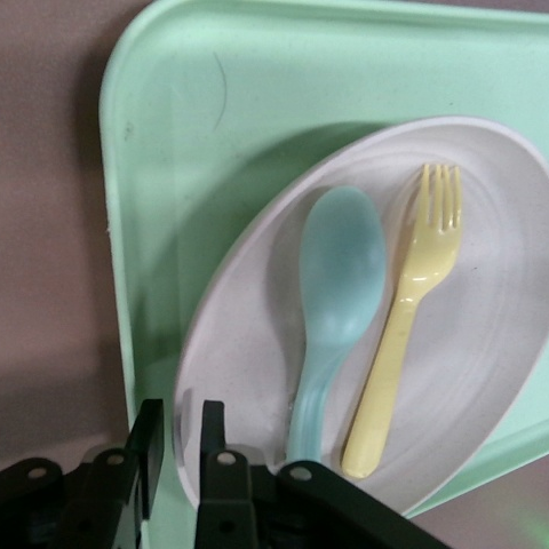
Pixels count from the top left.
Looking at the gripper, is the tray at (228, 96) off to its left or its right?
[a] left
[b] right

b

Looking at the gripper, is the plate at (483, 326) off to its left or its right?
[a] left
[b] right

b

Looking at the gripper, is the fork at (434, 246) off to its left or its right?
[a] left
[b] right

b

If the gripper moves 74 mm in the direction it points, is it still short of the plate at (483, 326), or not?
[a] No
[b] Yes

a

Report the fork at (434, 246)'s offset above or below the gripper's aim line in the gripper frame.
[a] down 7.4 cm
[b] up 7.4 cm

b

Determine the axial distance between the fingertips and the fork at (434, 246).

1.0 cm.

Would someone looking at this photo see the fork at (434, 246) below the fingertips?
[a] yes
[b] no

b

